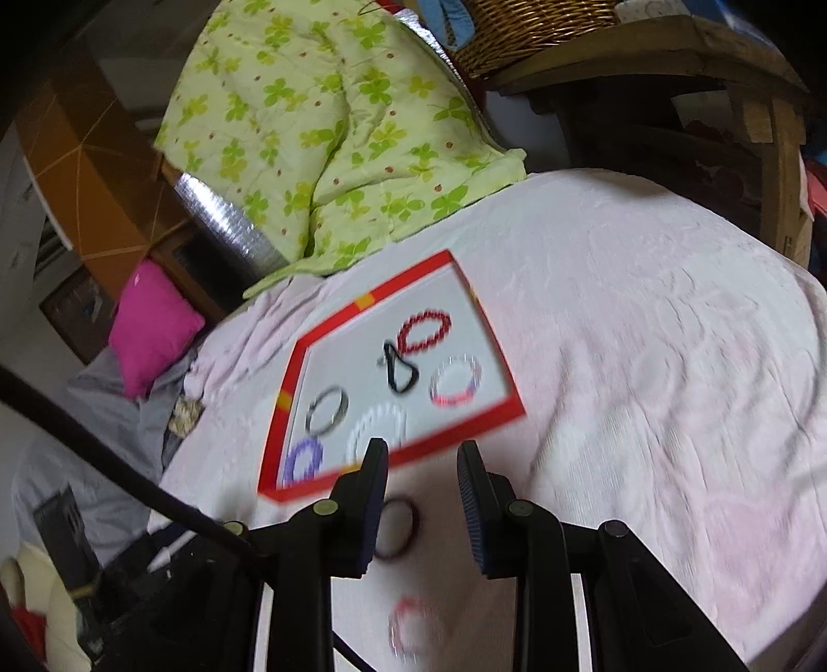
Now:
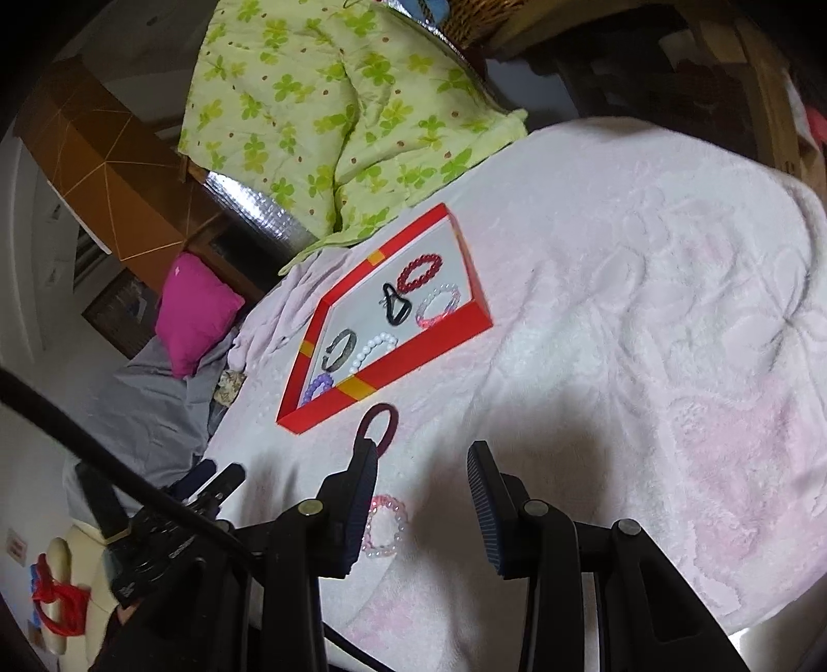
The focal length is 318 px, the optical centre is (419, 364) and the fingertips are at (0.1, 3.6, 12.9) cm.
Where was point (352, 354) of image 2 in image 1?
[346, 421]
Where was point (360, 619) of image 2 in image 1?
out of view
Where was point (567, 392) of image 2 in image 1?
[617, 500]
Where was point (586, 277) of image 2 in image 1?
[625, 371]
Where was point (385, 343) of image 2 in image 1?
[392, 416]
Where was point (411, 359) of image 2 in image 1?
[430, 443]
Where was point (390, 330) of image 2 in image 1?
[395, 400]
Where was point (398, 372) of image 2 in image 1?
[413, 456]
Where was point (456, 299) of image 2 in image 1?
[478, 376]
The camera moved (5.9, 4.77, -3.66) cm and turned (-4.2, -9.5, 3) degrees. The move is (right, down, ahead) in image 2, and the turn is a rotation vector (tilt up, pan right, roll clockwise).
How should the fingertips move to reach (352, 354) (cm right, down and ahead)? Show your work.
In image 1: (346, 421)
Lens distortion: small
With the camera's turn undone = (346, 421) rotated by (4.2, 9.5, -3) degrees = (403, 398)
Disparity in x = 403 - 352 = 51 px
Pixels from centre = 403 - 419 = -16 px
Depth = (focal length × move right - pixels from centre × move ahead) / disparity = (318 × 5.9 - (-16) × (-3.66)) / 51 = (1876.2 - 58.56) / 51 = 1817.64 / 51 = 35.6 cm
Right of the camera = (x - centre x) × depth / focal length = (352 - 419) × 35.6 / 318 = -7.5 cm
Down from the camera = (y - centre y) × depth / focal length = (354 - 364) × 35.6 / 318 = -1.1 cm
Offset = (right, down, depth) - fingertips = (-7.5, -1.1, 35.6) - (0.1, 3.6, 12.9) = (-7.6, -4.7, 22.7) cm
Between the fingers? no
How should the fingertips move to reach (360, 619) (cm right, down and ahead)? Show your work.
In image 1: out of view, so can't triangulate
Depth by eye ≈ 16.6 cm
Right of the camera ≈ -4.1 cm
Down from the camera ≈ 17.7 cm
Offset = (right, down, depth) - fingertips = (-4.1, 17.7, 16.6) - (0.1, 3.6, 12.9) = (-4.2, 14.1, 3.7) cm
Between the fingers? no
